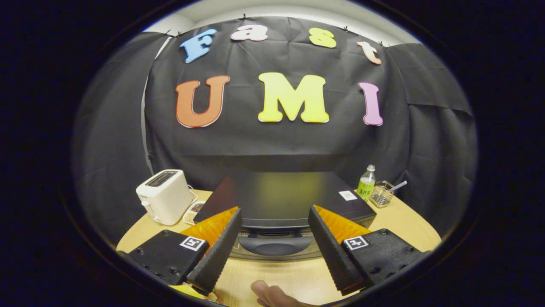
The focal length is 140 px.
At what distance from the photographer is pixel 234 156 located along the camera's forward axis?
0.620 metres

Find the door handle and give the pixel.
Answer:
[274, 244]

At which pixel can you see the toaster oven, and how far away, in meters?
(281,198), 0.259 meters

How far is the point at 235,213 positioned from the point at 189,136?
2.054 ft

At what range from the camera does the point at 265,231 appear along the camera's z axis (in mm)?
182

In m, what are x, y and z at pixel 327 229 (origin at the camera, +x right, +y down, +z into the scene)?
(0.041, 0.064, 0.092)

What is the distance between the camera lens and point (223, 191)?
274 mm

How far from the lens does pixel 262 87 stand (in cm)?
58.7

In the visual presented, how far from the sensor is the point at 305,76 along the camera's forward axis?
1.951 ft

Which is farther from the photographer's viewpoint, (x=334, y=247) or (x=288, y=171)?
(x=288, y=171)

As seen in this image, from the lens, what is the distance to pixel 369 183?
38.8cm

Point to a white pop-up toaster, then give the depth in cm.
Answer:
(164, 196), 30.9 cm

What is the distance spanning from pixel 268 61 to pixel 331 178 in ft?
2.343

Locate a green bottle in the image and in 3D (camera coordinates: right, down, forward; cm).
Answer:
(365, 183), at (30.4, 9.5, 39.4)

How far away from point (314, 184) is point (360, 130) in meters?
0.534

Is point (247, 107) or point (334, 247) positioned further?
point (247, 107)

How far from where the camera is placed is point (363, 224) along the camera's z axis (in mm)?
189

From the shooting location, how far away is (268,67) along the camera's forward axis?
1.874ft

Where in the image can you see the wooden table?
(408, 226)

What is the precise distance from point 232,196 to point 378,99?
37.24 inches

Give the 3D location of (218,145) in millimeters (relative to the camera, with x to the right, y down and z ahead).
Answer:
(-268, -72, 607)

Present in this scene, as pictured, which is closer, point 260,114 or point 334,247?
point 334,247

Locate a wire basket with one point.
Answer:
(382,194)
